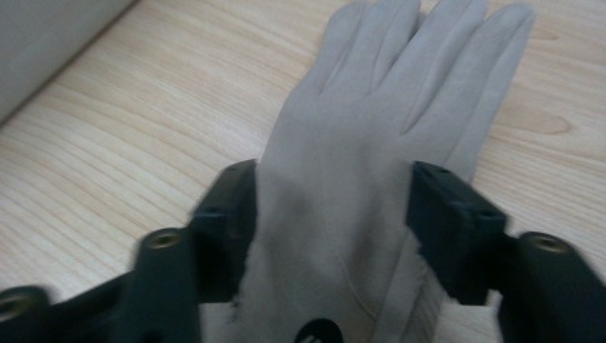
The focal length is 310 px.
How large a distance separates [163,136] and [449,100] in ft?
0.445

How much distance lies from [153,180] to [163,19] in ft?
0.398

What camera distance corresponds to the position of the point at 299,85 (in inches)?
6.11

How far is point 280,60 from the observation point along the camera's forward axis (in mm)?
183

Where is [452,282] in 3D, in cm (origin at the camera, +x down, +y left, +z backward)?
(2.5, -3.4, -6.9)

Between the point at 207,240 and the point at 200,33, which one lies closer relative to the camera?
the point at 207,240

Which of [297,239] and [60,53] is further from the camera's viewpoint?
[60,53]

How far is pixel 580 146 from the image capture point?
14.8 centimetres

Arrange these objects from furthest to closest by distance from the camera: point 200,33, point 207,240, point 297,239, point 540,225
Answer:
point 200,33, point 540,225, point 297,239, point 207,240

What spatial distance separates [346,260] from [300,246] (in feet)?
0.051

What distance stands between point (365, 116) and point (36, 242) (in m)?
0.155

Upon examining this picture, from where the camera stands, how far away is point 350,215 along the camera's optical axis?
4.14 inches

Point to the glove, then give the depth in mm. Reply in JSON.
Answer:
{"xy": [370, 165], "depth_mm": 112}

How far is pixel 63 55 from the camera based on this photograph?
183 mm

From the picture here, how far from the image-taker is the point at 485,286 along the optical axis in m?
0.068

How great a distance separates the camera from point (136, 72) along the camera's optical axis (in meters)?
0.185

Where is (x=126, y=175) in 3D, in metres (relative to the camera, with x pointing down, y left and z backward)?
(0.002, 0.087, -0.153)

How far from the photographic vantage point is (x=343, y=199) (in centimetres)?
10.8
